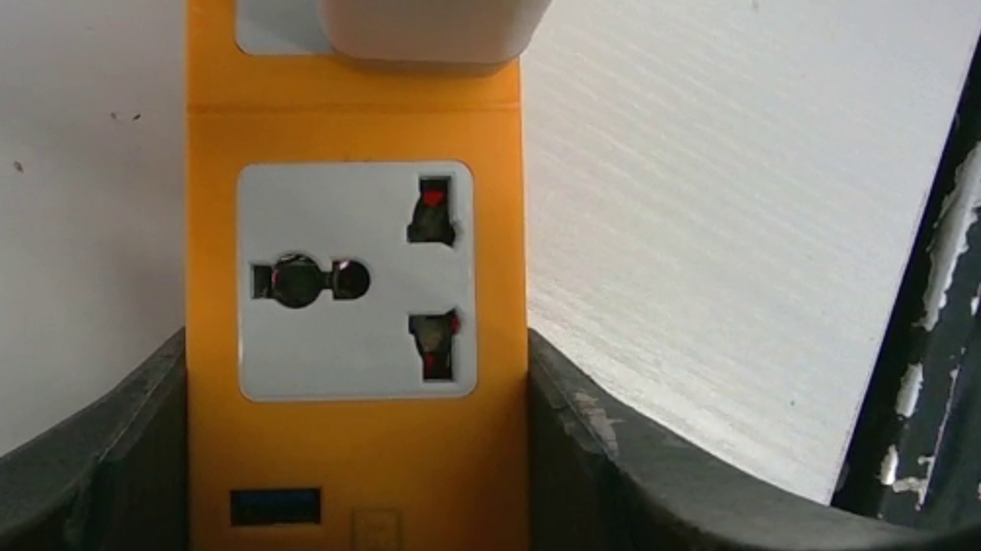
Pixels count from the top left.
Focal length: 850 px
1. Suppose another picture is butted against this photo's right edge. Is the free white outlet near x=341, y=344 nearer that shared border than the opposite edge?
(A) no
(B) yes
A
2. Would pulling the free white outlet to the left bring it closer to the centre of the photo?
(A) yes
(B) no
B
